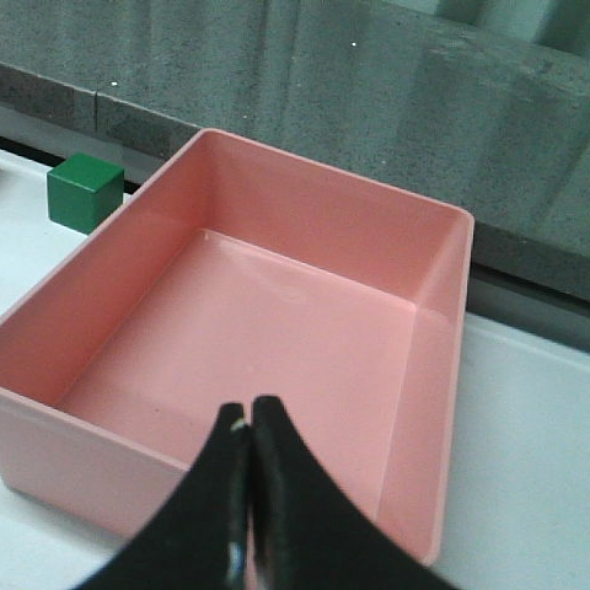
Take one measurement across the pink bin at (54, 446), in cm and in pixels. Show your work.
True size ≈ 25.8 cm
Edges: (3, 315), (459, 363)
Apparent size = sqrt((459 - 3)^2 + (363 - 315)^2) = 459 px
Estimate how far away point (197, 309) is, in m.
0.490
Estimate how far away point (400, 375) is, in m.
0.477
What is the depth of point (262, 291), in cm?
52.3
